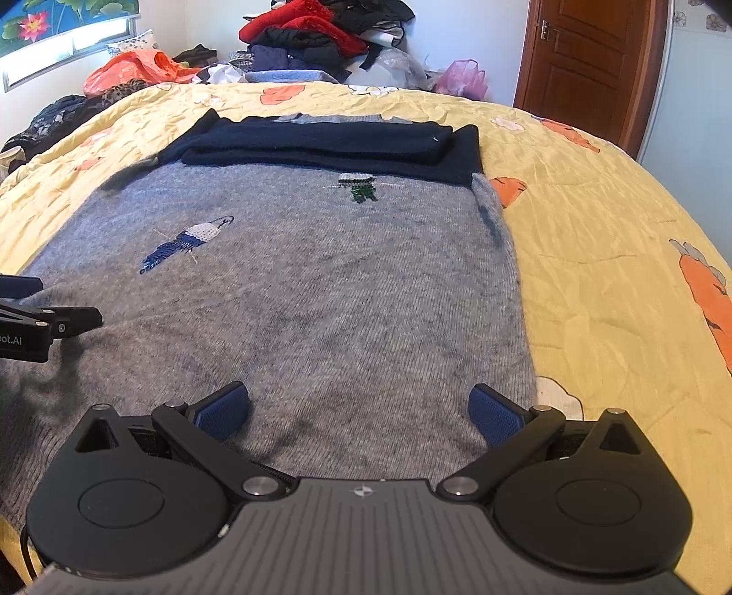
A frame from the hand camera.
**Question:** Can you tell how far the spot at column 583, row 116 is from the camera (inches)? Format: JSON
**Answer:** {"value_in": 66.3}

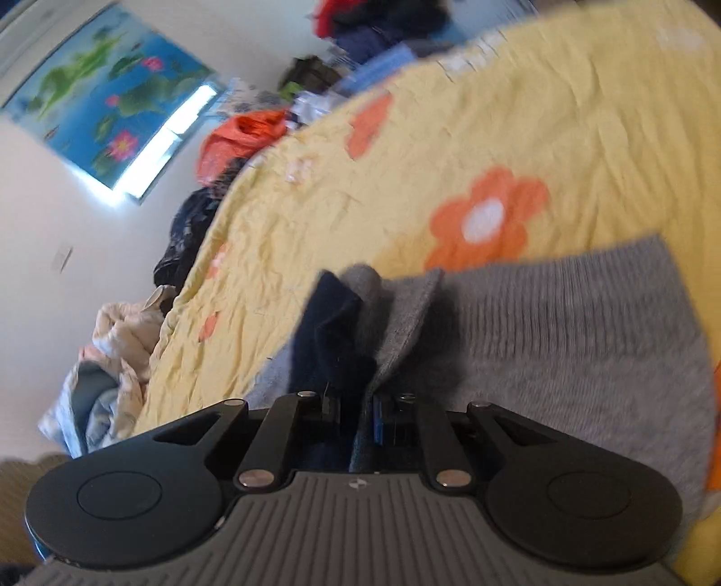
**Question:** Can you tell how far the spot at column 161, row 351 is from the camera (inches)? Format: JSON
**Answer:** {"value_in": 27.6}

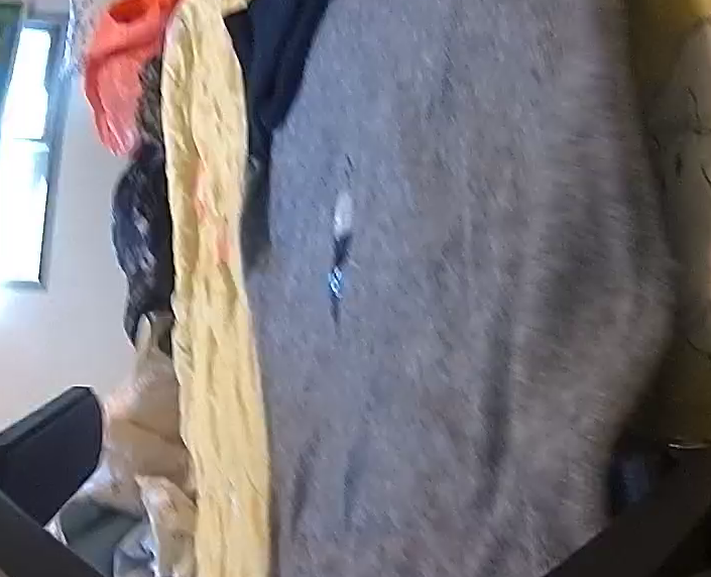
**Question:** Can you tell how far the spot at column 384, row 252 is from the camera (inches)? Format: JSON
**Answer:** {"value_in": 11.6}

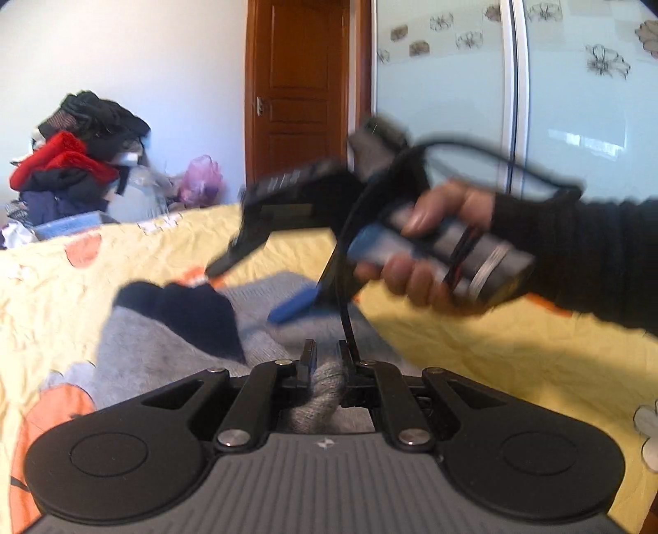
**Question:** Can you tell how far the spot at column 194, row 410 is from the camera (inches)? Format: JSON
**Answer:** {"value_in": 2.6}

